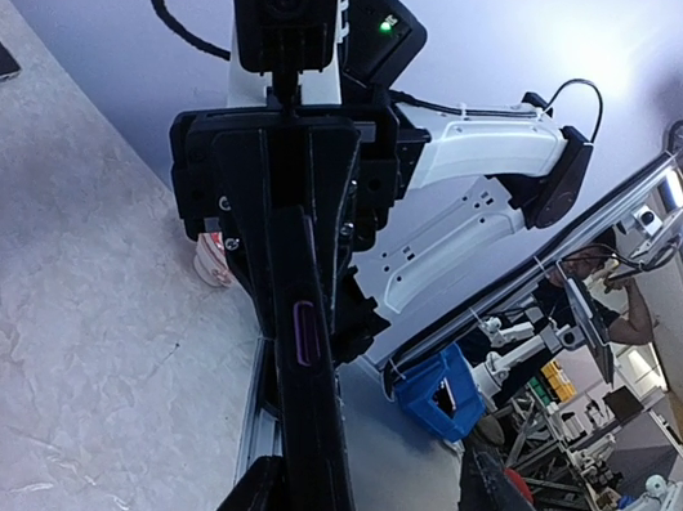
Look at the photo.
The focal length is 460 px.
<question>Taking 39 in as the threshold, is the point at (568, 283) beyond it from the camera?
1) No 2) Yes</question>
<answer>1</answer>
<question>Guess how far the point at (297, 283) is from the lens.
1) 4.5 in 2) 14.3 in 3) 8.1 in</question>
<answer>1</answer>
<question>nearer the camera? the point at (360, 21) or the point at (307, 240)
1) the point at (360, 21) 2) the point at (307, 240)</question>
<answer>2</answer>
<question>Guess how far the point at (98, 88) is from the lens.
1) 43.7 in 2) 148.1 in 3) 23.8 in 4) 80.5 in</question>
<answer>3</answer>
<question>Has the point at (588, 380) got more than 300 in of space between it and the camera?
1) Yes 2) No</question>
<answer>2</answer>
